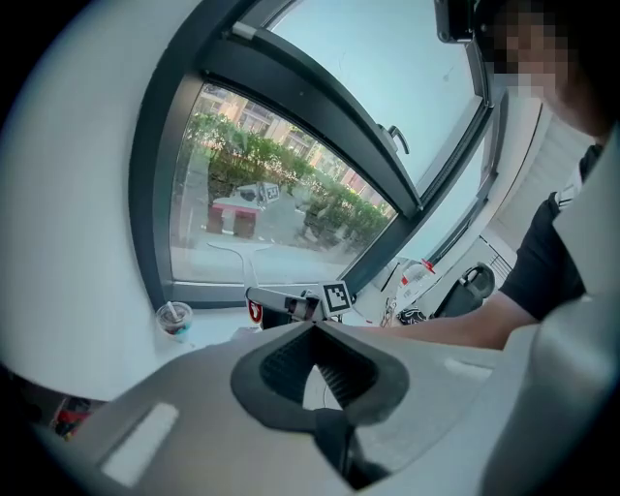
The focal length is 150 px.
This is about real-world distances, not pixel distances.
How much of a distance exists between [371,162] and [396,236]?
1.640 ft

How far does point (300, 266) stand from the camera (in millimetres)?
703

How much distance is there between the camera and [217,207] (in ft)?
1.148

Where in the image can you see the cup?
(175, 319)

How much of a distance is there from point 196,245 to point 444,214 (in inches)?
64.57

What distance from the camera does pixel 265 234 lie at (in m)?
0.492

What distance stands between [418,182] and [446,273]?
103.98 inches

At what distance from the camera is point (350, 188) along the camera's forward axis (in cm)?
50.4

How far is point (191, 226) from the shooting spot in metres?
0.340

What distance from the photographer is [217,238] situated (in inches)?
16.08

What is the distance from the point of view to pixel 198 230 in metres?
0.360

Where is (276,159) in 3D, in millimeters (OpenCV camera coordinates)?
(-98, -235, 339)

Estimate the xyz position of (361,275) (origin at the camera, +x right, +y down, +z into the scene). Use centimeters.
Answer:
(29.4, 16.4, 86.9)

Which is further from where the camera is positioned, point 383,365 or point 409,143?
point 409,143

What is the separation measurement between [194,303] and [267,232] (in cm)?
35.5

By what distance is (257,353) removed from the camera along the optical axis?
6.1 centimetres

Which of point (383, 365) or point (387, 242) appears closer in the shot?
point (383, 365)

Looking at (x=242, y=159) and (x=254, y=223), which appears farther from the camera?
(x=254, y=223)
